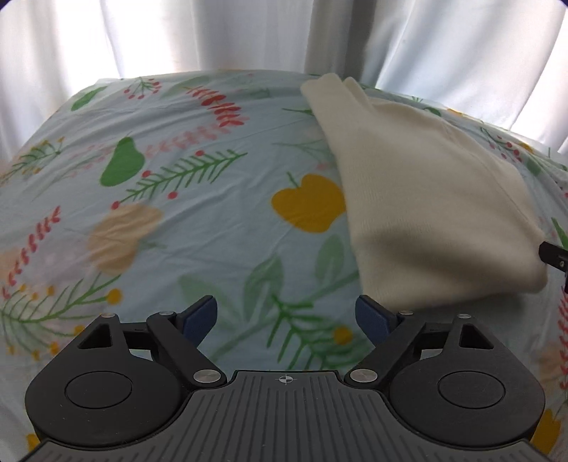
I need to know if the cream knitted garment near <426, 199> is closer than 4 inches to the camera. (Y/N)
N

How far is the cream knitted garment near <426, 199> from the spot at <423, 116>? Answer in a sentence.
The direct distance between the cream knitted garment near <426, 199> and the spot at <423, 116> works out to 6.5 inches.

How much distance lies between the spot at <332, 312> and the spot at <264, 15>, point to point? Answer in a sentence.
The segment joining the spot at <332, 312> and the spot at <264, 15> has a length of 16.9 inches.

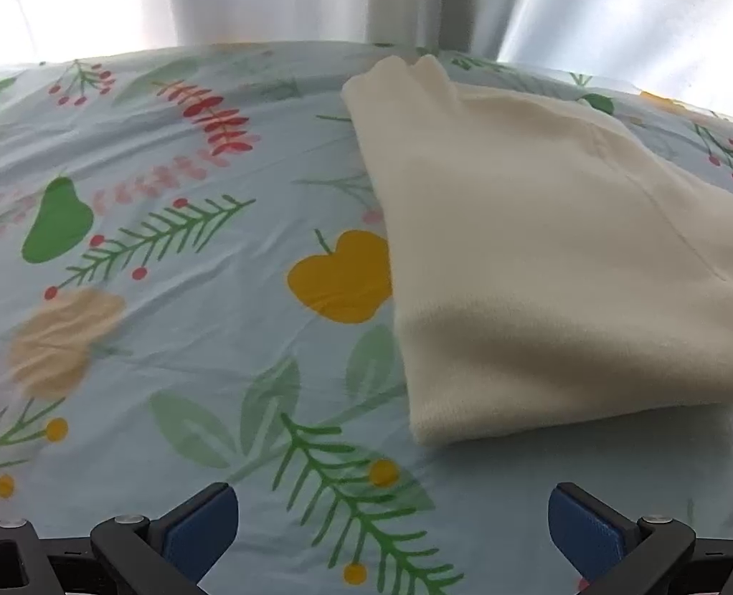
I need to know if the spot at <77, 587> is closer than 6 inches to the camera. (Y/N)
Y

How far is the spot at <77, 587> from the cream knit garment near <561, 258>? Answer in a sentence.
The direct distance between the spot at <77, 587> and the cream knit garment near <561, 258> works out to 9.4 inches.

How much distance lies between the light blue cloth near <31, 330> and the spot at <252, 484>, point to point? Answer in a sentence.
The segment joining the light blue cloth near <31, 330> and the spot at <252, 484> has a length of 6.8 inches.

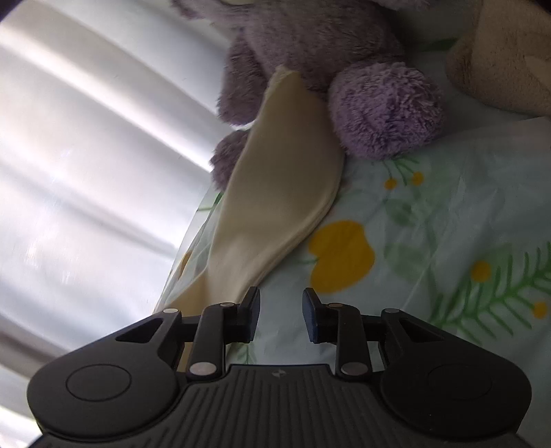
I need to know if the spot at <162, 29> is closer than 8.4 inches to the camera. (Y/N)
N

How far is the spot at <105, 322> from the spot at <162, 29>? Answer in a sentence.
The direct distance between the spot at <105, 322> and the spot at <162, 29> works out to 24.2 inches.

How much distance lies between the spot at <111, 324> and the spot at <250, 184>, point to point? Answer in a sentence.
The segment joining the spot at <111, 324> and the spot at <250, 184> has a length of 18.8 inches.

